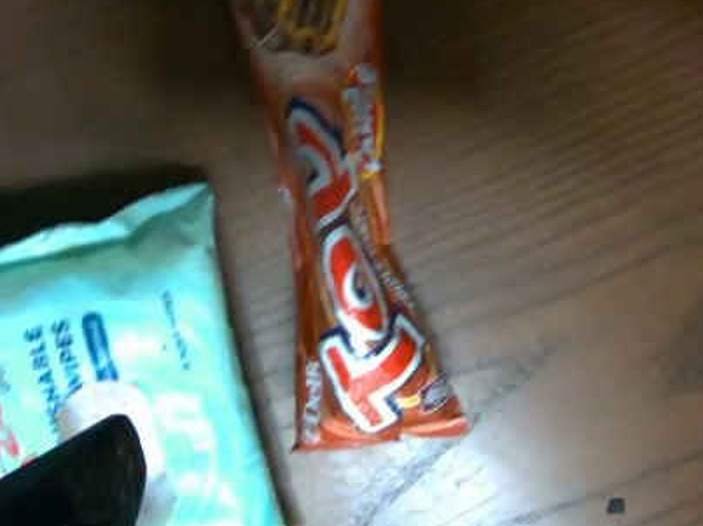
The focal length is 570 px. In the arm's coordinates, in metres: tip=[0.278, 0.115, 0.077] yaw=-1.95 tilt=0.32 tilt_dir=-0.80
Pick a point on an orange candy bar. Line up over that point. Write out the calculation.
Orange candy bar: at (357, 287)
Where the gripper would land: (384, 353)
Gap right in the image: about -0.007 m
Gap up in the image: about 0.018 m
Image right, in the arm's axes = (cos(yaw), sin(yaw)) = (cos(-1.95), sin(-1.95)) = (-0.370, -0.929)
Image up, in the arm's axes = (-sin(yaw), cos(yaw)) = (0.929, -0.370)
Move = gap right * image right + gap up * image up = -0.007 * (-0.370, -0.929) + 0.018 * (0.929, -0.370) = (0.019, 0.000) m
Goal = tip + move = (0.278, 0.115) + (0.019, 0.000) = (0.297, 0.115) m
Length of the move = sqrt(0.019^2 + 0.000^2) = 0.019 m
Lined up before moving (within 0.02 m)? 0.019 < 0.02, so yes
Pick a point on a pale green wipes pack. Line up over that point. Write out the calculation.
Pale green wipes pack: at (104, 374)
Where the gripper would land: (384, 353)
Gap right in the image: about -0.071 m
Gap up in the image: about -0.005 m
Image right, in the arm's axes = (cos(yaw), sin(yaw)) = (cos(-1.95), sin(-1.95)) = (-0.370, -0.929)
Image up, in the arm's axes = (-sin(yaw), cos(yaw)) = (0.929, -0.370)
Move = gap right * image right + gap up * image up = -0.071 * (-0.370, -0.929) + (-0.005) * (0.929, -0.370) = (0.022, 0.068) m
Goal = tip + move = (0.278, 0.115) + (0.022, 0.068) = (0.300, 0.183) m
Length of the move = sqrt(0.022^2 + 0.068^2) = 0.071 m
Lined up before moving (within 0.02 m)? 0.071 >= 0.02, so no
